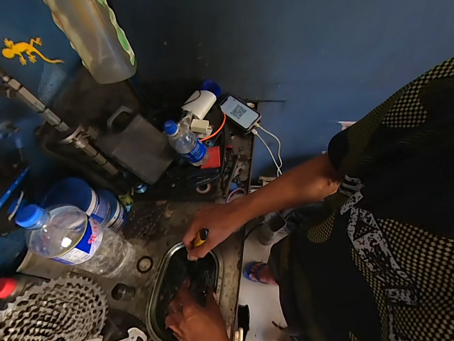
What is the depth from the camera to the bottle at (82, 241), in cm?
44.6
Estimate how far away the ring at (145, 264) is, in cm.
58.0
